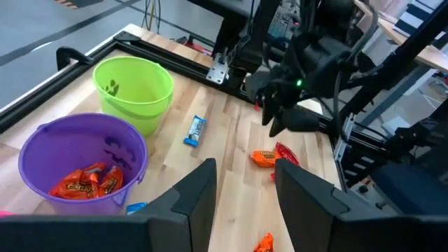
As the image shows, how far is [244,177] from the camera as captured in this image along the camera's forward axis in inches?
20.11

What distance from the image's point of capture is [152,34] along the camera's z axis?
2.572 ft

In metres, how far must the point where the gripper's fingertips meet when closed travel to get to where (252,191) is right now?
0.404

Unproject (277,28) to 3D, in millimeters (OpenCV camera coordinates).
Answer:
(239, -463, 1047)

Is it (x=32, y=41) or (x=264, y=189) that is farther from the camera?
(x=32, y=41)

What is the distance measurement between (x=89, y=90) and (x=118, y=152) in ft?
0.753

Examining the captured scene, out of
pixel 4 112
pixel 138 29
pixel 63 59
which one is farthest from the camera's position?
pixel 138 29

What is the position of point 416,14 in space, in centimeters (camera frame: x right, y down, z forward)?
(171.8, -101.8, 202.2)

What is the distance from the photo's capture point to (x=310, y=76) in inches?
13.17

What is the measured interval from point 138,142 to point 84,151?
0.348 feet

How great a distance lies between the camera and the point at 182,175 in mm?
459

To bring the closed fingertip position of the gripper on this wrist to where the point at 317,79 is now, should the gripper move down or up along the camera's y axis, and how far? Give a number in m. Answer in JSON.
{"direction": "up", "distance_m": 0.089}

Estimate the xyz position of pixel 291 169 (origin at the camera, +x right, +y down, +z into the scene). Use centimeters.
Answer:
(2.6, 1.7, 9.0)

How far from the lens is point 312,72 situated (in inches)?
13.03

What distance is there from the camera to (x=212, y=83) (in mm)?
699

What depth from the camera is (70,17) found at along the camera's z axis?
2.188 metres

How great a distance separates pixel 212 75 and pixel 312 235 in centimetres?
67.8

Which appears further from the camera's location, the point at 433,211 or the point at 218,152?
the point at 433,211

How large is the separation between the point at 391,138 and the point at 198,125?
67.4cm

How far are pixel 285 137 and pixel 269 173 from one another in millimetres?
162

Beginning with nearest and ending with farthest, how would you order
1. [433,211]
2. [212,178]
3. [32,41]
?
[212,178]
[433,211]
[32,41]

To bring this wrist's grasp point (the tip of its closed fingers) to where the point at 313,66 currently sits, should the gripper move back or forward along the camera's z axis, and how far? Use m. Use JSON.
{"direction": "forward", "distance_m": 0.221}

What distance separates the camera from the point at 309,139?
27.66 inches

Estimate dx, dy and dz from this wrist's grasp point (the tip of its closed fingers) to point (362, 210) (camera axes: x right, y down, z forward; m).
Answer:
(0.026, 0.003, -0.050)

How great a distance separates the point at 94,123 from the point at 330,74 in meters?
0.363

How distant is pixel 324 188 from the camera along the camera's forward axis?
73 millimetres

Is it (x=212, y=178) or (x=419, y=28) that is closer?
(x=212, y=178)
